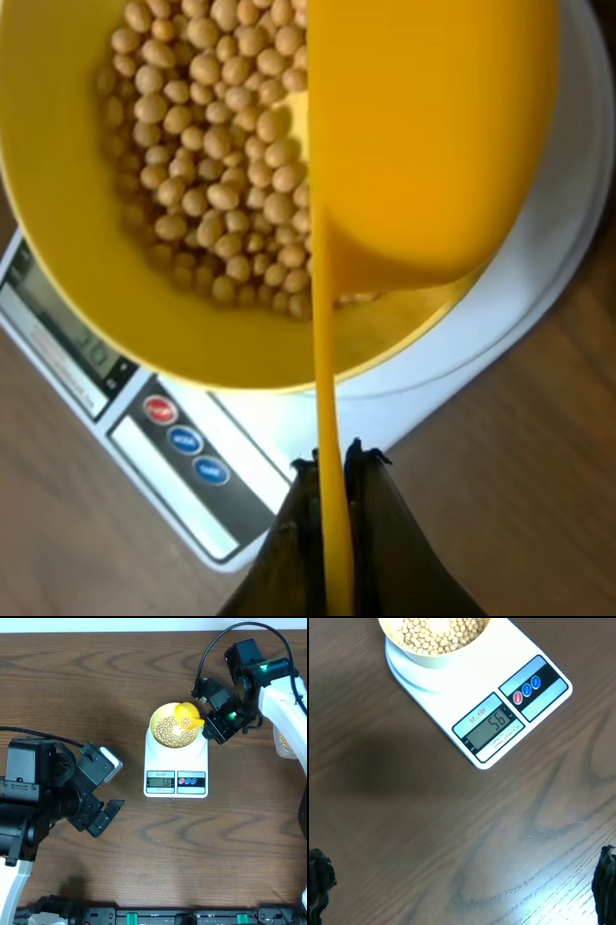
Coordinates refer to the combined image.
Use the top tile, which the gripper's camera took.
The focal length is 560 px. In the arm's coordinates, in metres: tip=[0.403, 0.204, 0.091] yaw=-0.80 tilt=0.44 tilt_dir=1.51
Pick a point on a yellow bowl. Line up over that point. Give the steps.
Yellow bowl: pixel (42, 224)
Spot straight below the gripper: (401, 397)
Gap right in the picture ≈ -0.076 m
Gap up in the picture ≈ 0.050 m
Picture right, in the arm's axes = (cos(yaw), sin(yaw)) = (cos(-0.80), sin(-0.80)) = (0.697, -0.717)
Picture up, in the arm's axes = (-sin(yaw), cos(yaw)) = (0.717, 0.697)
Move = gap right · picture right + gap up · picture up = -0.076 · (0.697, -0.717) + 0.050 · (0.717, 0.697) = (-0.017, 0.089) m
Goal = tip + move = (0.403, 0.204) + (-0.017, 0.089) = (0.386, 0.293) m
Distance to move = √((-0.017)² + 0.089²) = 0.091 m
Lined up before moving (within 0.02 m)? 0.091 ≥ 0.02, so no
